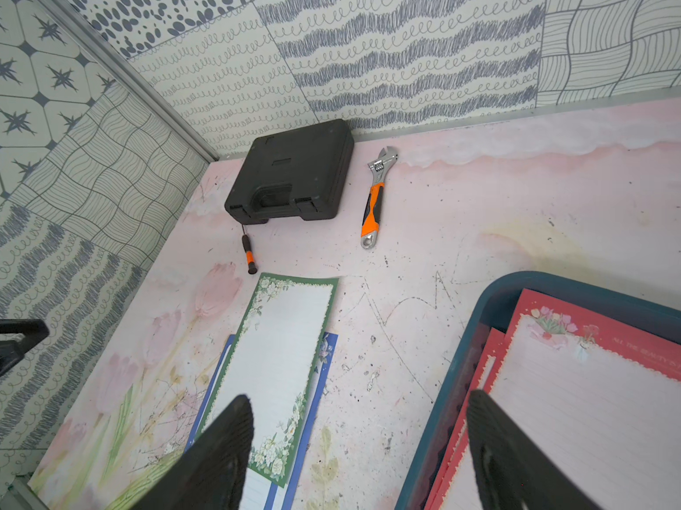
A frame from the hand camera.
1. How much space is there between your fingertips and the red-bordered sheet @ (636, 410)? Tell me briefly.
0.305 m, roughly.
2. Give me the side offset to the green-bordered sheet @ (267, 368), measured from the fingertips. Tell me briefly.
About 0.132 m to the left, I think.
3. How far forward along the tool axis does the green-bordered sheet @ (267, 368) sit relative to the gripper's fingertips? Tell me briefly.
About 0.247 m, forward only.
